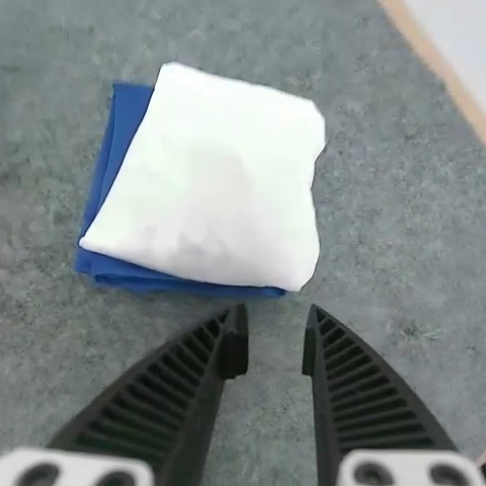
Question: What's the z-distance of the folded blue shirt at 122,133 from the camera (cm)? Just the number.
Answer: 29.2

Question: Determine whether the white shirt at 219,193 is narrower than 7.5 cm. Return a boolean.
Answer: False

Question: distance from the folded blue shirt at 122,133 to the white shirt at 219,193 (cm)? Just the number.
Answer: 7.5

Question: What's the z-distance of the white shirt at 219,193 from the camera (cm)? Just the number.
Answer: 27.9

